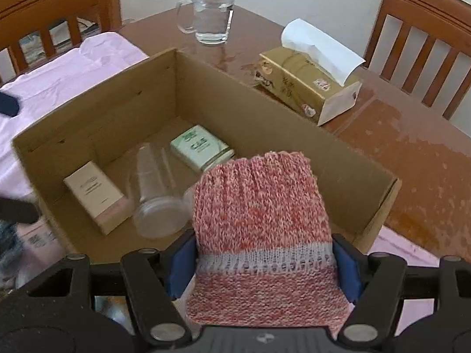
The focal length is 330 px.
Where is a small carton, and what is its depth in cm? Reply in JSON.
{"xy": [289, 74], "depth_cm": 44.1}
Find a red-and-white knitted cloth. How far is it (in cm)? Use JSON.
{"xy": [267, 268], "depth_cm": 11.2}
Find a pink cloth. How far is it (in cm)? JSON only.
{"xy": [41, 90], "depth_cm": 42.6}
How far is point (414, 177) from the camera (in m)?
0.42
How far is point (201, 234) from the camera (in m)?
0.12
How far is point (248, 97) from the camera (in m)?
0.33
